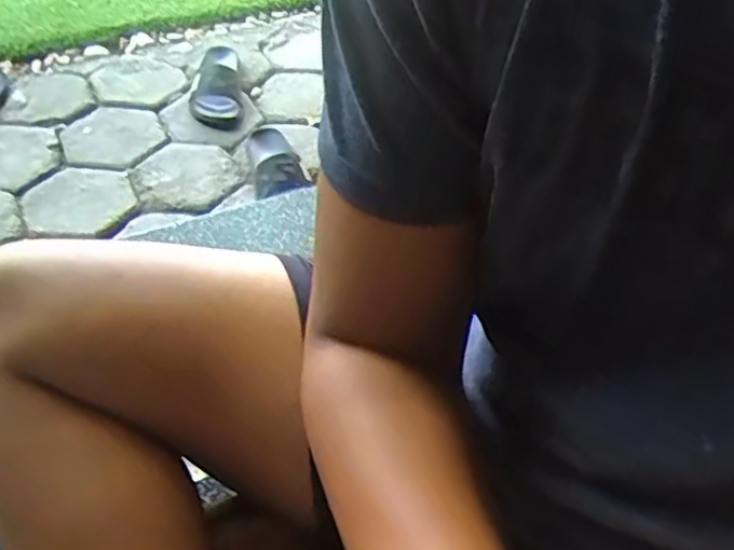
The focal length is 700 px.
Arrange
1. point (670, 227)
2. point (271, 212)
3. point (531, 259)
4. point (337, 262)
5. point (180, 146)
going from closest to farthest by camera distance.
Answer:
1. point (670, 227)
2. point (531, 259)
3. point (337, 262)
4. point (271, 212)
5. point (180, 146)

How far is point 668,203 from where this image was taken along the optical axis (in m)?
0.236

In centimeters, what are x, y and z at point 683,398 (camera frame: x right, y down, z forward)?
(12.2, 4.7, 27.0)

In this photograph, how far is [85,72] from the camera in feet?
5.129

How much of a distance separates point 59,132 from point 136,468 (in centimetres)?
115.7

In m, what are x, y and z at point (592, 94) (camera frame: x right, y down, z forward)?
(0.075, -0.060, 0.233)

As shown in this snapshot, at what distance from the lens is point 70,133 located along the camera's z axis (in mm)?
1438

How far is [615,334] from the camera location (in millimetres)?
276

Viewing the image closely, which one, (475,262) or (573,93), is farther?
(475,262)

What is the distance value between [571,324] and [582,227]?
0.053 m

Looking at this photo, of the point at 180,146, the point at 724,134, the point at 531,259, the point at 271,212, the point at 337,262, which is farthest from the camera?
the point at 180,146

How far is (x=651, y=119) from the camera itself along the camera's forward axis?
0.223 meters

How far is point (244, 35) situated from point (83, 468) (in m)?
1.469

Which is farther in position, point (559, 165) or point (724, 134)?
point (559, 165)

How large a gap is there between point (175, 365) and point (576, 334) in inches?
12.13

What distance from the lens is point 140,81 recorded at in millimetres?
1563

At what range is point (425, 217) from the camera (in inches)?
12.29

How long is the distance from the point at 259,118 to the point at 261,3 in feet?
1.563

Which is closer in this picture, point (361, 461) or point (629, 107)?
point (629, 107)

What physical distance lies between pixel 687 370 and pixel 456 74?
14.1cm

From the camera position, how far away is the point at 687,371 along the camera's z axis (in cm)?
26.4

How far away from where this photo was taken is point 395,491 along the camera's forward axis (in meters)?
0.293

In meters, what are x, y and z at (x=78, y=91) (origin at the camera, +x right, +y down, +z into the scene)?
(-0.628, -0.400, 1.528)
